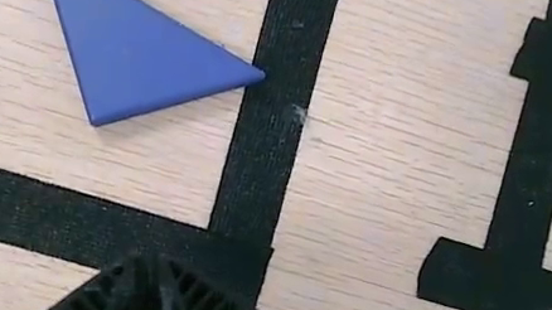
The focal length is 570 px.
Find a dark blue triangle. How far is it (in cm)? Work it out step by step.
Pixel: (132, 47)
Opposite edges: (89, 120), (154, 8)
Apparent size = √((154 − 89)² + (120 − 8)²) = 129 px
Physical size ≈ 3.3 cm
Distance from the camera = focal length × physical size / apparent size = 570 × 3.3 / 129 = 14.6 cm
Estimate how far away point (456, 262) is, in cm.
16.4
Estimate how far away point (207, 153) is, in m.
0.157
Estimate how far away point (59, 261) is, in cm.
15.3
